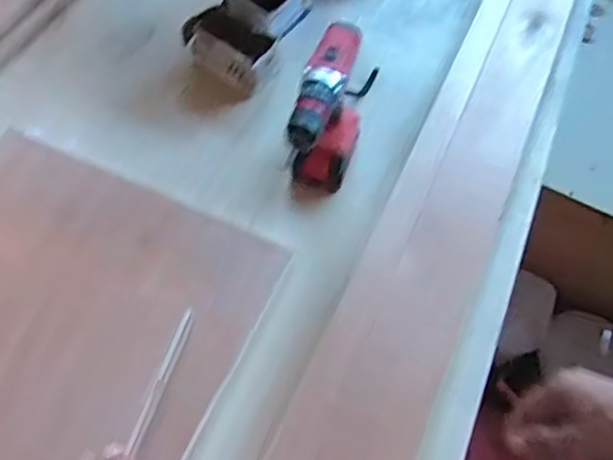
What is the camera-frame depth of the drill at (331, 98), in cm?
84.6
